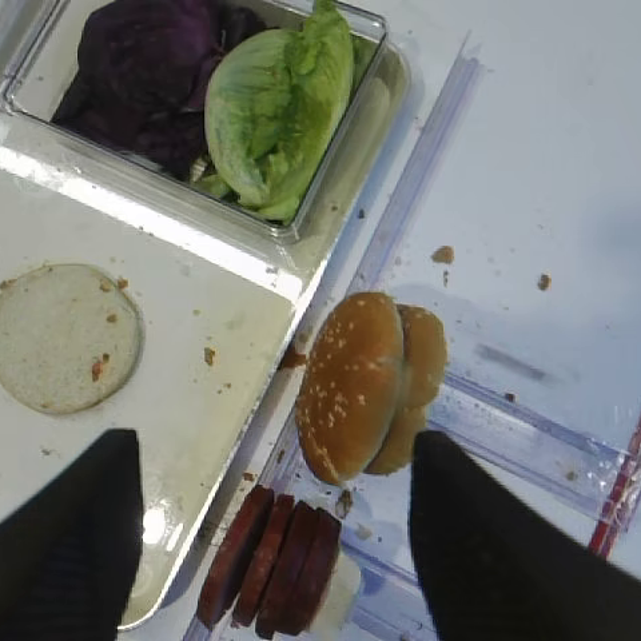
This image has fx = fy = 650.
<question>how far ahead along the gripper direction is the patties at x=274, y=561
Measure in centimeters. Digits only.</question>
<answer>14.2</answer>
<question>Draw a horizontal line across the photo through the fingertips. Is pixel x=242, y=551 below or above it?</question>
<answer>below</answer>
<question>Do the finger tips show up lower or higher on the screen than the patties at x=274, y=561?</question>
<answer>higher</answer>
